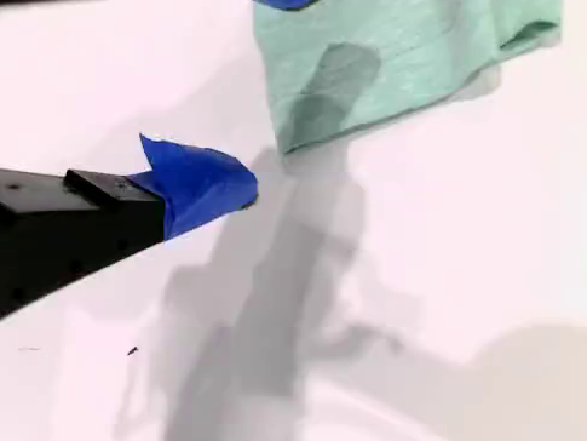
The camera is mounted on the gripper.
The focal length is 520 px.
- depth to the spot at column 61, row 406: 0.190 m.
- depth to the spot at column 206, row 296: 0.152 m.
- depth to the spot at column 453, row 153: 0.110 m.
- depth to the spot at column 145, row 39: 0.175 m.
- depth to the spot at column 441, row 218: 0.111 m.
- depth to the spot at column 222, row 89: 0.153 m.
